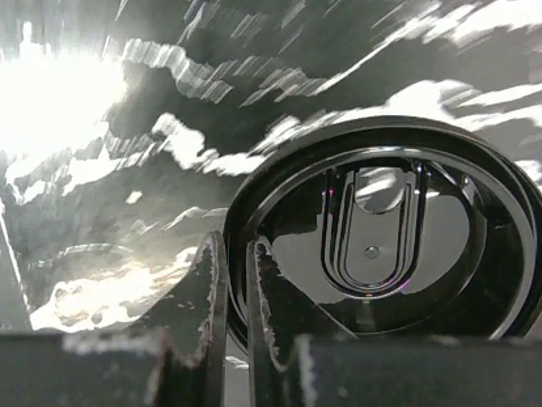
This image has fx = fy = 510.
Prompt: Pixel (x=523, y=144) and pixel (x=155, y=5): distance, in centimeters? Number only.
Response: 17.1

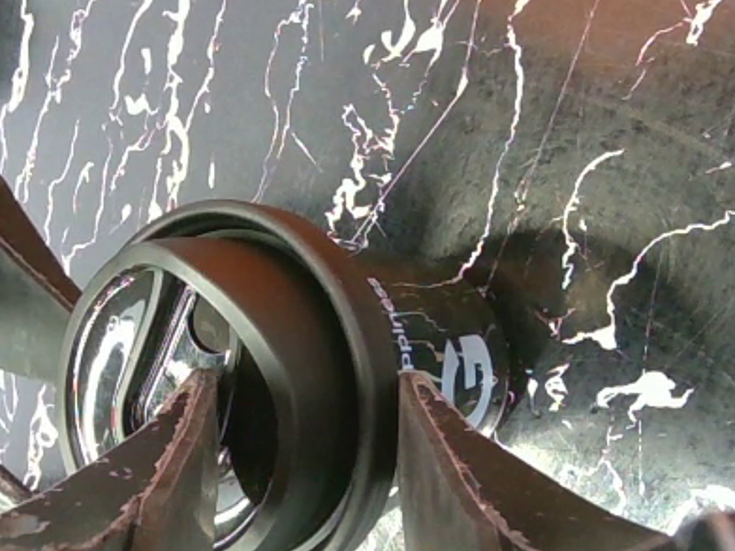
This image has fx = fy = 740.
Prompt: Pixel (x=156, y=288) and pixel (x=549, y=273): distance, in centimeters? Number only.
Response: 11.6

